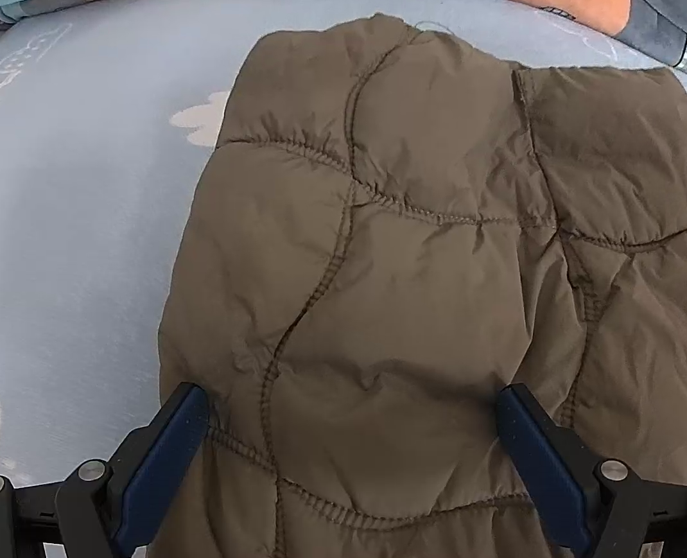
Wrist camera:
Query: Could you estimate how far the light-blue bed sheet @ (x=33, y=234) is from the camera (centimeters)?
Result: 21.2
Query: Could you estimate how far pixel (x=198, y=438) is from the camera (centimeters)?
Result: 9.9
Query: Could you estimate how far the brown quilted jacket @ (x=451, y=248) is from the camera (centimeters)?
Result: 11.8
Query: Could you estimate how far pixel (x=243, y=337) is from the camera (centimeters)?
Result: 11.1
Query: Could you estimate how far pixel (x=474, y=38) is from the camera (centimeters)?
Result: 32.9
